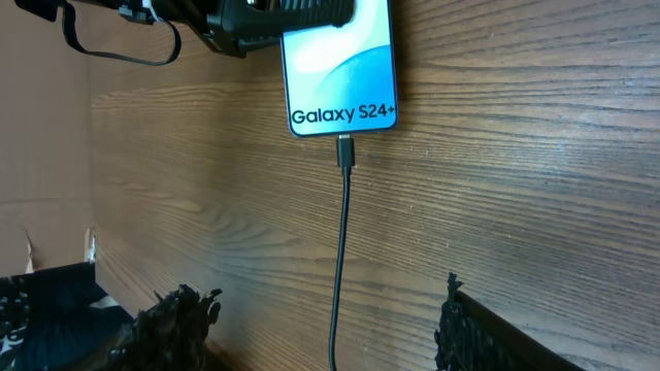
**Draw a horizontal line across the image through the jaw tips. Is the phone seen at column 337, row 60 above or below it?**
above

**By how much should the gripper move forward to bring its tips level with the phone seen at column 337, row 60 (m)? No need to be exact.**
0.16

